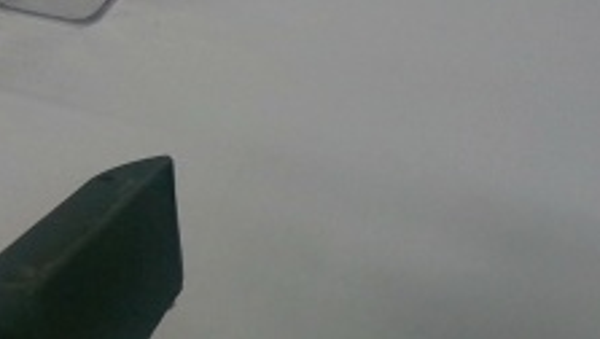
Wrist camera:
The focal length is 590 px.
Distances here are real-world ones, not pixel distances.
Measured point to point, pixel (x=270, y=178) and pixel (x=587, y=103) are 106 mm apart.
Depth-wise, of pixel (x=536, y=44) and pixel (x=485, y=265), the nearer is pixel (x=485, y=265).
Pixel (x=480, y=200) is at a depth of 169 mm.
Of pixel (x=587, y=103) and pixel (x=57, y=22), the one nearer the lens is pixel (x=587, y=103).
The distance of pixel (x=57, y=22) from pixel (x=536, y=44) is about 186 mm.
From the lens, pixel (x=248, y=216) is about 180 mm away.
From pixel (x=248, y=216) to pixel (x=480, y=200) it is 69 mm.
